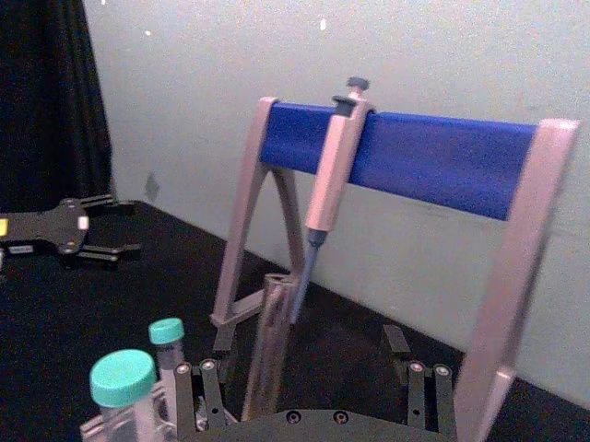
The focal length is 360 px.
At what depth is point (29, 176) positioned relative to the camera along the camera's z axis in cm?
87.4

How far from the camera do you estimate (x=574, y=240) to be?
1.096 ft

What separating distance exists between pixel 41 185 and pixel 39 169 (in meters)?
0.040

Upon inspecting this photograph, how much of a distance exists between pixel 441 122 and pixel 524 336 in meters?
0.257

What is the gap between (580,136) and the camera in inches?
12.36

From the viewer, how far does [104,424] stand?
210 millimetres

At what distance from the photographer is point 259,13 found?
515 millimetres

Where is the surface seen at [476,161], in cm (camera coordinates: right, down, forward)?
(13.5, -4.4, 26.5)

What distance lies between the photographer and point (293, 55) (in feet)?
1.626

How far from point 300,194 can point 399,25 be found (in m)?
0.258

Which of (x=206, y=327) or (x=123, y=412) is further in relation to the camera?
(x=206, y=327)

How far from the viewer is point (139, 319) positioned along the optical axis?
0.457 metres

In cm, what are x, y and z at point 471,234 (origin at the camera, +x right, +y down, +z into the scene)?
(19.7, 1.4, 39.9)

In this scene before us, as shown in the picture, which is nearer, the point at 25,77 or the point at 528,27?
the point at 528,27

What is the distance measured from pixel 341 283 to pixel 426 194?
273mm

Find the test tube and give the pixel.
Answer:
[268,354]

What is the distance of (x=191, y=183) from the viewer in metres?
0.744
